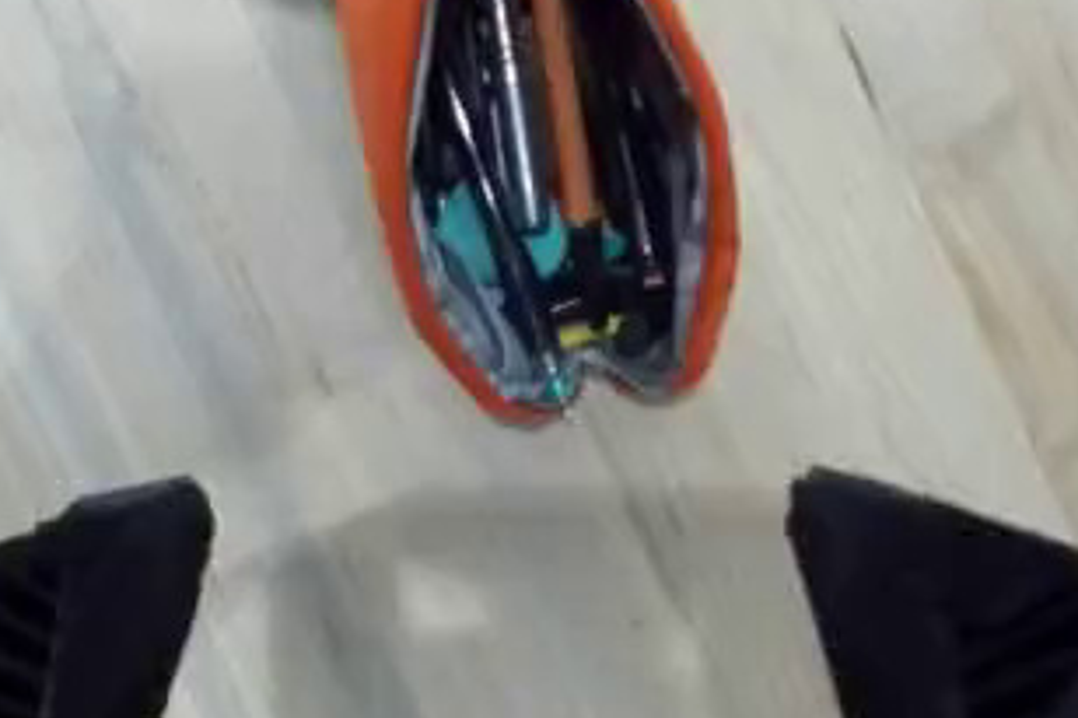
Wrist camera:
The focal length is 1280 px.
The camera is 43.5 centimetres above the work surface.
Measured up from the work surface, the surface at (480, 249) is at 3.2 centimetres.
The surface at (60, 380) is 0.0 centimetres above the work surface.
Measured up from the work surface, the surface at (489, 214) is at 3.4 centimetres.
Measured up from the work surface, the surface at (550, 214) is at 3.3 centimetres.
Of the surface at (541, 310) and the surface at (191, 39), the surface at (541, 310) is higher.
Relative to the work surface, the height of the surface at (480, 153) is 3.6 centimetres.
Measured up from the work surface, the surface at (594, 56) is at 3.3 centimetres.
